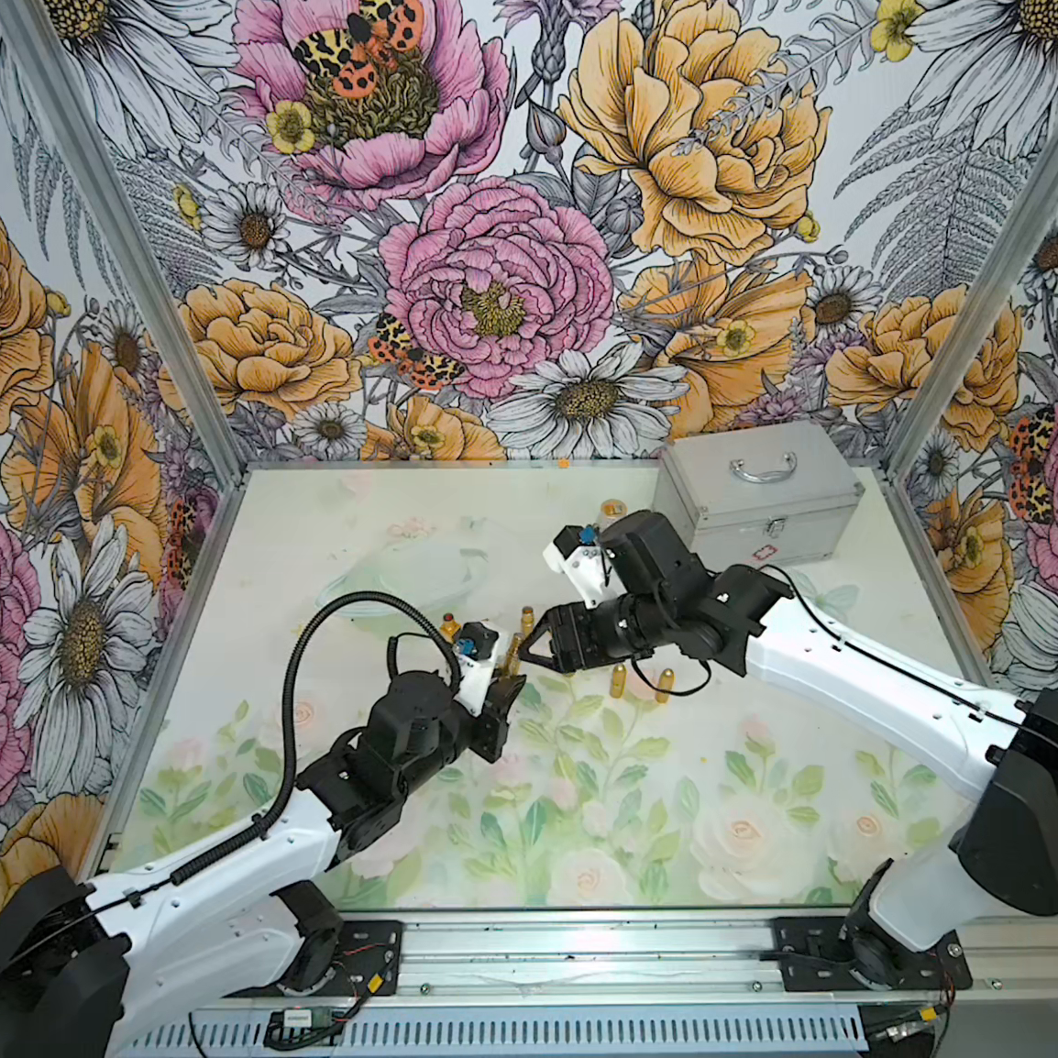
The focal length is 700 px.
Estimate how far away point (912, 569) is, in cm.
111.3
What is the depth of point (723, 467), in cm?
101.9
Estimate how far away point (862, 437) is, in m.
1.251
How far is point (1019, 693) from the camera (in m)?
0.974
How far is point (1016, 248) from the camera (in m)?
0.951
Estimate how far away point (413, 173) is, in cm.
89.1
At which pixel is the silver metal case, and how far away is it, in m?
(794, 487), 1.004 m
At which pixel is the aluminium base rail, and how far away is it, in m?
(595, 986), 0.768 m
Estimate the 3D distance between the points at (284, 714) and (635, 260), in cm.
74.9
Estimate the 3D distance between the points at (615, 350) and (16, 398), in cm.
78.0
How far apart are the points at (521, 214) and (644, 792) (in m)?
0.771
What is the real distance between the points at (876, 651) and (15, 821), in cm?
87.9
